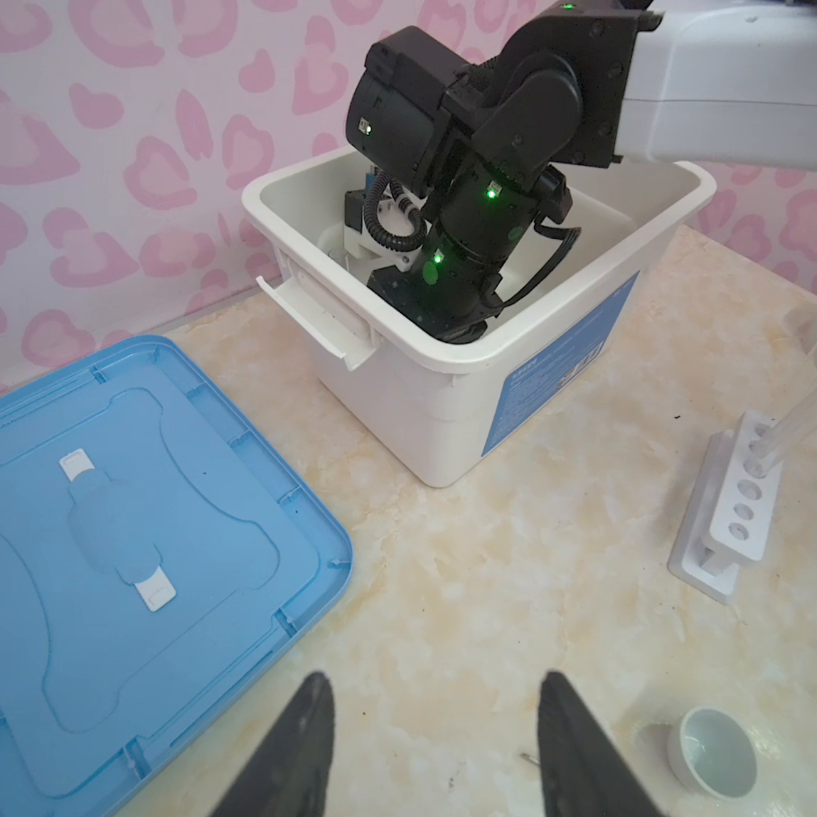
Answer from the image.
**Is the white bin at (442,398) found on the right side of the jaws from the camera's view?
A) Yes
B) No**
A)

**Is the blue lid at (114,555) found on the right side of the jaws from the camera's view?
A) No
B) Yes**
A)

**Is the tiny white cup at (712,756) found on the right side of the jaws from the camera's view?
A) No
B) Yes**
B)

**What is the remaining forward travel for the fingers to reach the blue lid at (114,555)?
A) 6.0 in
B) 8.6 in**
B)

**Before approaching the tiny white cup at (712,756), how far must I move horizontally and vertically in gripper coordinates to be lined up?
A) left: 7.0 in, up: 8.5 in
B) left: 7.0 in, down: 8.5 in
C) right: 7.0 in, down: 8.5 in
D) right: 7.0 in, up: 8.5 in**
C)

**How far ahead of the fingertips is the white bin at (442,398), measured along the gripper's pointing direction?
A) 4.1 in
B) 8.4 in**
B)

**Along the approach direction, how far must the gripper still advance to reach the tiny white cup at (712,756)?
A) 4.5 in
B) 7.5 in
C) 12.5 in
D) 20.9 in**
A)

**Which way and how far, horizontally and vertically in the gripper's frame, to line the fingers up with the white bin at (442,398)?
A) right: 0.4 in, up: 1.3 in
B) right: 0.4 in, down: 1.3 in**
B)

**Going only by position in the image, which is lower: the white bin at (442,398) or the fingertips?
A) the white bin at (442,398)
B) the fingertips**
B)

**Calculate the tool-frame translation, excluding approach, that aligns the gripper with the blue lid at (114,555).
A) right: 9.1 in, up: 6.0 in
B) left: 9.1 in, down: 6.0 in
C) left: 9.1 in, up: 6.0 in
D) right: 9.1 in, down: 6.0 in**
B)

